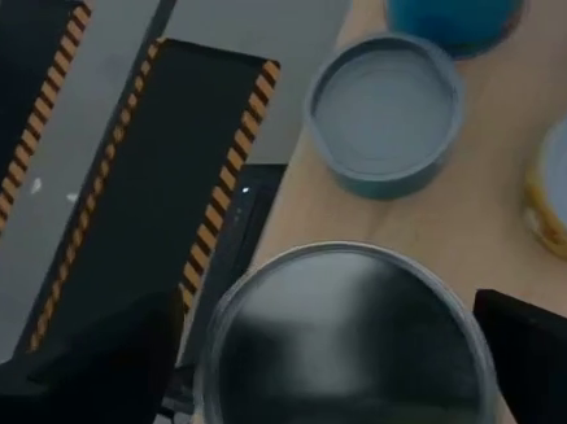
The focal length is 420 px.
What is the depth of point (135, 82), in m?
1.47
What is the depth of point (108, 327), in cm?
7.9
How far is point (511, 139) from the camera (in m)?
0.18
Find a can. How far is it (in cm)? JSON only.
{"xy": [383, 110], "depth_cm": 17.6}
